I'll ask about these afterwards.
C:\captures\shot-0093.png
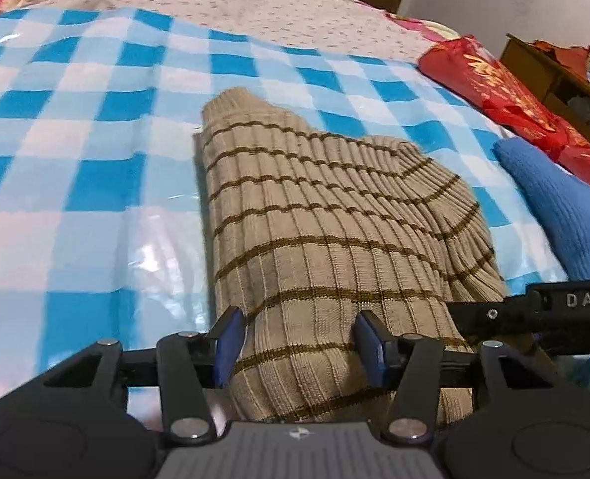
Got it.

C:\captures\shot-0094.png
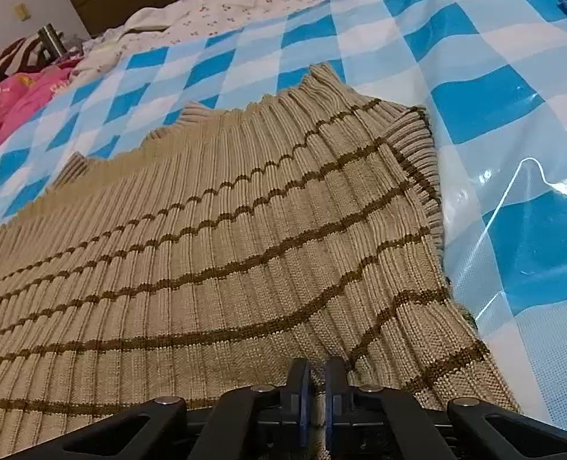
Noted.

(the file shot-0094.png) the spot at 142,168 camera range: 280 millimetres
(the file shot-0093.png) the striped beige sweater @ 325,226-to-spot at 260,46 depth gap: 272 millimetres
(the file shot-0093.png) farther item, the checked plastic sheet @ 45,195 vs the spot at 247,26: the spot at 247,26
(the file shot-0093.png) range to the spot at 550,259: 298 millimetres
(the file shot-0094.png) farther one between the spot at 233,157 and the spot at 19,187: the spot at 19,187
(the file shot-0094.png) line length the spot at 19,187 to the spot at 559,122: 524 millimetres
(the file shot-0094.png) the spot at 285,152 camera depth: 213 millimetres
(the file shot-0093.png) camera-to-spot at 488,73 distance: 589 millimetres
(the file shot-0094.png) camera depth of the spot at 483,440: 65 millimetres
